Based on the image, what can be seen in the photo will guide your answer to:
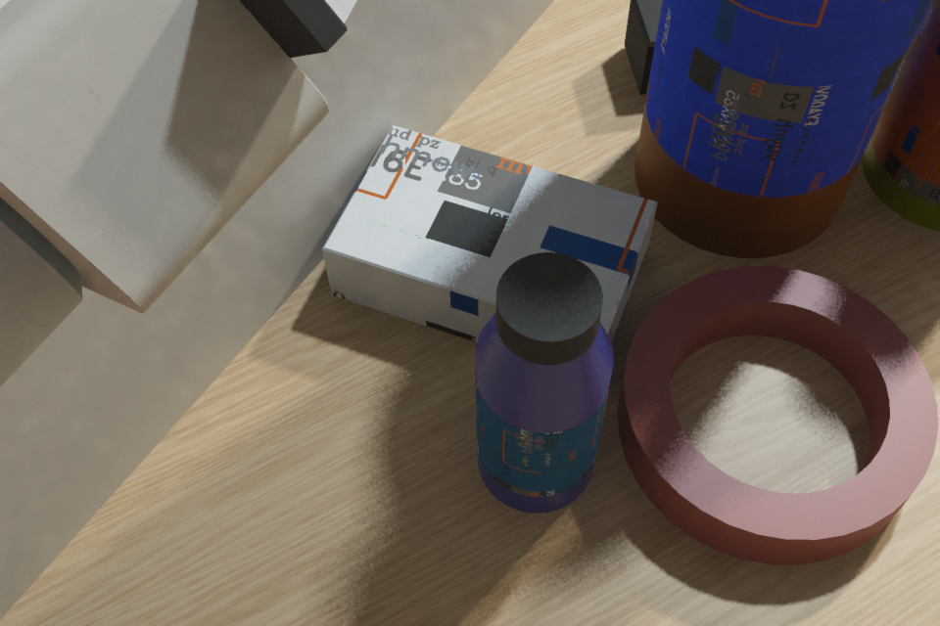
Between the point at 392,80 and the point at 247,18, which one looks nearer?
the point at 247,18

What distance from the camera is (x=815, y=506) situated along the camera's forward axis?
1.194 feet

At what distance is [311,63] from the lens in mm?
373

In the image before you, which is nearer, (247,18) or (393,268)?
(247,18)

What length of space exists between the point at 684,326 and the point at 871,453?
0.262 ft

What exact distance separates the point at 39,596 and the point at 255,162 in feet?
0.84

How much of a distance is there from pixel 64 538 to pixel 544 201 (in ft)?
0.69

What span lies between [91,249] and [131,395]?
21.8 centimetres

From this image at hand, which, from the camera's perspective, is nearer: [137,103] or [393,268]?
[137,103]

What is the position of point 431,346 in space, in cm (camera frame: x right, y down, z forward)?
(-1.5, 1.3, 42.7)

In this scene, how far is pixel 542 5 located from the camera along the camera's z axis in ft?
1.70

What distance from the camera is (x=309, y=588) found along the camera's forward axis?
1.235ft

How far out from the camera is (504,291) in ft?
1.02

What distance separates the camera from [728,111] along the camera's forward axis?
38.4 cm

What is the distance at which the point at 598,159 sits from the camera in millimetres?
476

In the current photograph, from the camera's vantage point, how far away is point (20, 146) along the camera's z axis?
0.527ft

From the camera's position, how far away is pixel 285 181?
15.54 inches

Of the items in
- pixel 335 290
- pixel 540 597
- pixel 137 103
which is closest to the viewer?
pixel 137 103

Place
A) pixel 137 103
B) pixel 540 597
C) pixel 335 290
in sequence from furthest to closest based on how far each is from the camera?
pixel 335 290
pixel 540 597
pixel 137 103

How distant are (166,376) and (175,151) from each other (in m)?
0.23

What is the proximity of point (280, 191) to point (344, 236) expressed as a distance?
1.27 inches

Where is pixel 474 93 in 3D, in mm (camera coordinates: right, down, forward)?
(2, -99, 497)

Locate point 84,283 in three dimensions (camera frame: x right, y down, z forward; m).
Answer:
(-0.071, -0.005, 0.203)
